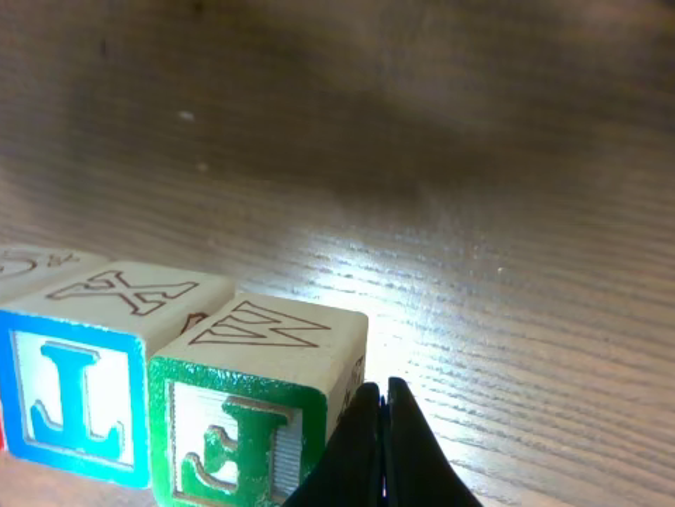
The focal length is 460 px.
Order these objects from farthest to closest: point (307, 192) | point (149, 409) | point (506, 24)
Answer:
point (307, 192), point (506, 24), point (149, 409)

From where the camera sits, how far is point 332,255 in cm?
15.5

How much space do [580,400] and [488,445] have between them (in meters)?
0.034

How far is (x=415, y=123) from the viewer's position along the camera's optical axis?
14.1 cm

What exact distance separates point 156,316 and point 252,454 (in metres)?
0.036

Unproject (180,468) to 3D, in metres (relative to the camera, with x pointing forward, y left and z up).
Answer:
(0.095, 0.032, -0.044)

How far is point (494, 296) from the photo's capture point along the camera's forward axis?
0.145m

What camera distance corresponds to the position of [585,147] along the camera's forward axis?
13.0 centimetres

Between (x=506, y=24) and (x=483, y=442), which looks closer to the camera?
(x=506, y=24)

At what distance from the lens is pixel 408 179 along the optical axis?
0.145 m

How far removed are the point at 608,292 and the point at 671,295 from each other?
18 mm

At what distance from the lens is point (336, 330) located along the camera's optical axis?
10.9 centimetres

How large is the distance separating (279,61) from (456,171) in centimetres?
6.7

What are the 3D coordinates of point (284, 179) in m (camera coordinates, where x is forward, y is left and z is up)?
(0.155, 0.017, 0.025)

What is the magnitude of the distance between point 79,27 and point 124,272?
97mm

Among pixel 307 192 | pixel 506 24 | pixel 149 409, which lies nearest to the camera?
pixel 149 409

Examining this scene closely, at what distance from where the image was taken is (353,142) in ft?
0.482

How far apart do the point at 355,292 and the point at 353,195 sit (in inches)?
1.29

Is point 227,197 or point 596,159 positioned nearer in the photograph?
point 596,159

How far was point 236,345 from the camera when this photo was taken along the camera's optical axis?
0.097 meters

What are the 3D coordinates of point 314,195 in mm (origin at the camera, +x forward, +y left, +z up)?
(153, 7, 19)

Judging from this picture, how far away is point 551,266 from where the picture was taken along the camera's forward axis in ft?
0.455

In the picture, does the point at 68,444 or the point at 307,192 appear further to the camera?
the point at 307,192
